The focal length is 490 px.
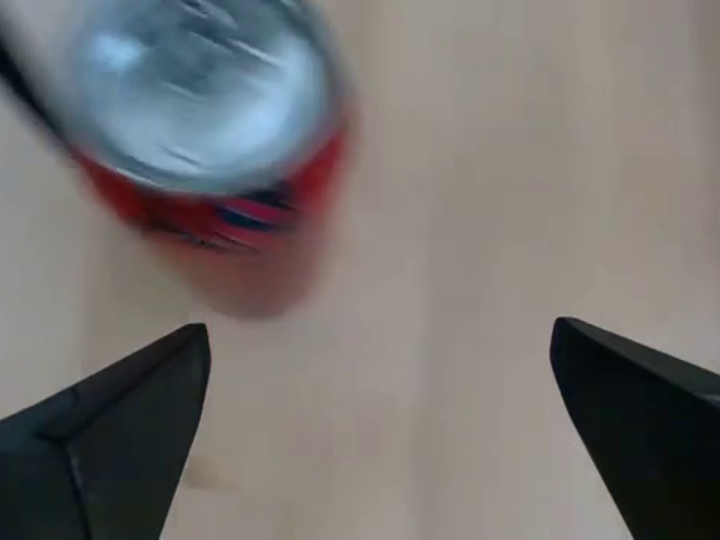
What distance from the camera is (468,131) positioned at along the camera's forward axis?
23.7 centimetres

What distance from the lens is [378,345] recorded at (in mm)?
204

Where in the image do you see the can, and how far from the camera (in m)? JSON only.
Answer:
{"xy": [215, 167], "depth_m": 0.111}

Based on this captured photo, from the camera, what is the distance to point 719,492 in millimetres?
67

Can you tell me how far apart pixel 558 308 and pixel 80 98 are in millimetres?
195

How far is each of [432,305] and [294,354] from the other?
62mm

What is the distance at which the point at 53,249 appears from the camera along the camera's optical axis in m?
0.199

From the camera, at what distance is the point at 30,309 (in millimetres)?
191

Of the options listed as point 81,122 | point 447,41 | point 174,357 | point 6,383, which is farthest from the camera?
point 447,41

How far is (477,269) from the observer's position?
8.60 inches

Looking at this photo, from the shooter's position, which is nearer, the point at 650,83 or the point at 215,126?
the point at 215,126

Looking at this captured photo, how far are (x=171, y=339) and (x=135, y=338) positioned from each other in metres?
0.115

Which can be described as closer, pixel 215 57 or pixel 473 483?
pixel 215 57

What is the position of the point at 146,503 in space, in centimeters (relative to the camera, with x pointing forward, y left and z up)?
(7.8, 3.5, -3.8)

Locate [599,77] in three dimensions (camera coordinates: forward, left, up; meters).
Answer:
(0.254, -0.122, 0.098)

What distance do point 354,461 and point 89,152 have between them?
14.4 centimetres

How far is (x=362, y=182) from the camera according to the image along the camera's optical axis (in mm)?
223

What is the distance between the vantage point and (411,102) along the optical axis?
238 mm
